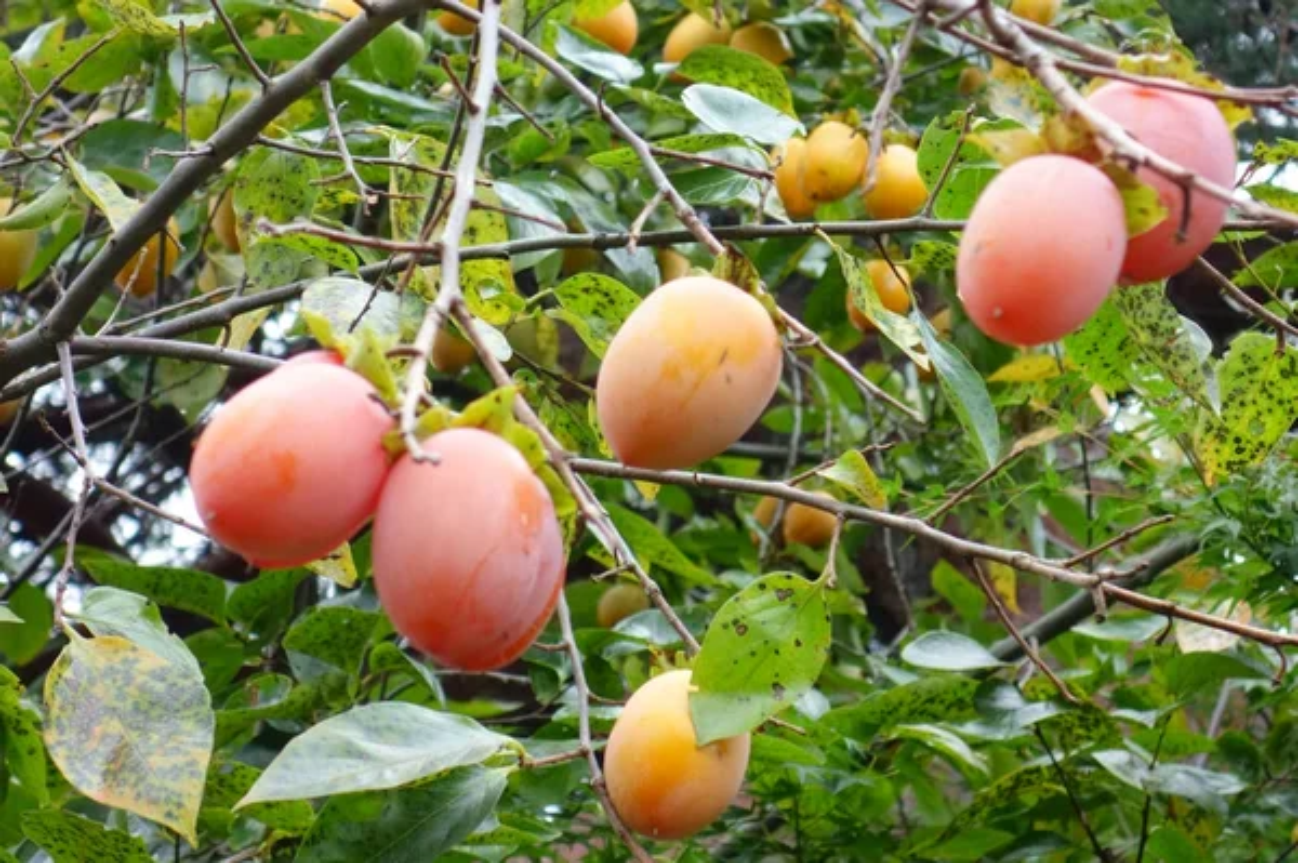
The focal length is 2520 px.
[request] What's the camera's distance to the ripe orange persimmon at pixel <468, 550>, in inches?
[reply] 26.9in
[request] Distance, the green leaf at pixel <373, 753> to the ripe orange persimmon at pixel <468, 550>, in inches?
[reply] 7.9in
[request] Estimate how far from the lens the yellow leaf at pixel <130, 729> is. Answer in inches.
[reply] 33.7in
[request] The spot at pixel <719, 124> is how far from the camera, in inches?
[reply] 39.6in
